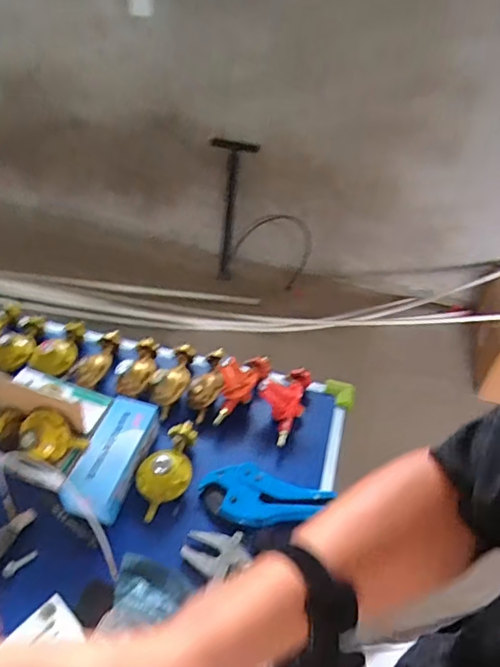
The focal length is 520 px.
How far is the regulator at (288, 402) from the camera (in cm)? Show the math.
Edges: (303, 368), (278, 447)
Physical span ≈ 15.1 cm
Span in pixels = √((303 - 278)² + (447 - 368)²) = 83 px
Distance = focal length · physical span / span in pixels = 520 · 15.1 / 83 = 94.6 cm
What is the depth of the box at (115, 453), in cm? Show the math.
Edges: (140, 401), (82, 517)
Physical span ≈ 20.5 cm
Span in pixels = √((140 - 82)² + (517 - 401)²) = 130 px
Distance = focal length · physical span / span in pixels = 520 · 20.5 / 130 = 82.0 cm
